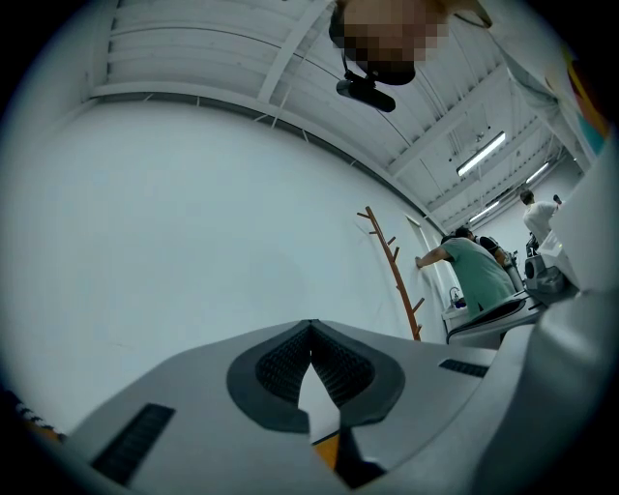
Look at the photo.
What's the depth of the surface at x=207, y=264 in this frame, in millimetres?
415mm or so.
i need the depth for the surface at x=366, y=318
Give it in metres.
Somewhere near 0.639m.
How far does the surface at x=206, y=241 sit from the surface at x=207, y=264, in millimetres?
roughly 88mm
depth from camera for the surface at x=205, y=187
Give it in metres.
Maybe 0.539m.
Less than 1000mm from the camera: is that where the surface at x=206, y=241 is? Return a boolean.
true
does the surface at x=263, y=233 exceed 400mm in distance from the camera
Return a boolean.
true
